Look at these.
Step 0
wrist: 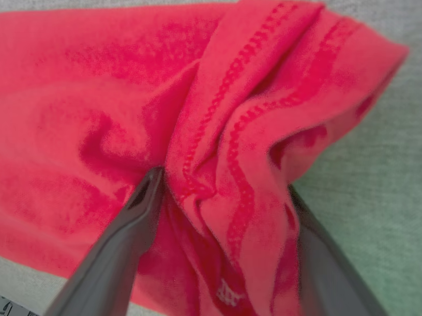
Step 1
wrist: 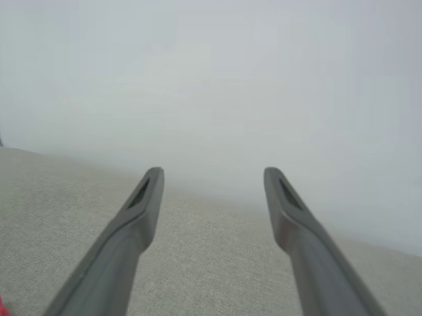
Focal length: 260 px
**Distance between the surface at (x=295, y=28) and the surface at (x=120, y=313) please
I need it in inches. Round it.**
About 20 in.

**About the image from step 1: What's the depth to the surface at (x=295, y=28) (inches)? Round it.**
About 18 in.

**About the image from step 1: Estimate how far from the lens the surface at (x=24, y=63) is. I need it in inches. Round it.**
About 27 in.

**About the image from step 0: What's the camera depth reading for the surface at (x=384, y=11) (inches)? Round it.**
About 3 in.

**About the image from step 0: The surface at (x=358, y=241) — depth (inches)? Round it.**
About 3 in.

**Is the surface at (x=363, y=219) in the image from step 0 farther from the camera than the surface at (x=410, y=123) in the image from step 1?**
No.

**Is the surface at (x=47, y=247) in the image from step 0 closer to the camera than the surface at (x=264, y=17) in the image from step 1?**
Yes.

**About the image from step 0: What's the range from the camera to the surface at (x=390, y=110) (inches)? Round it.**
About 3 in.

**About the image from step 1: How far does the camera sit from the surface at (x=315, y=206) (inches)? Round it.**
About 22 in.

